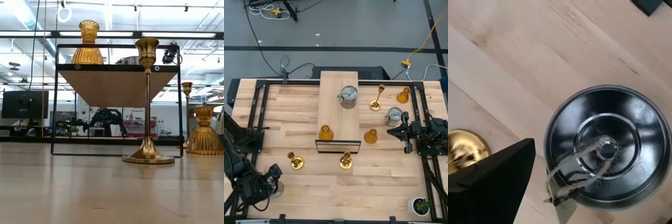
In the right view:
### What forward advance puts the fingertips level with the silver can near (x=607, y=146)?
11 mm

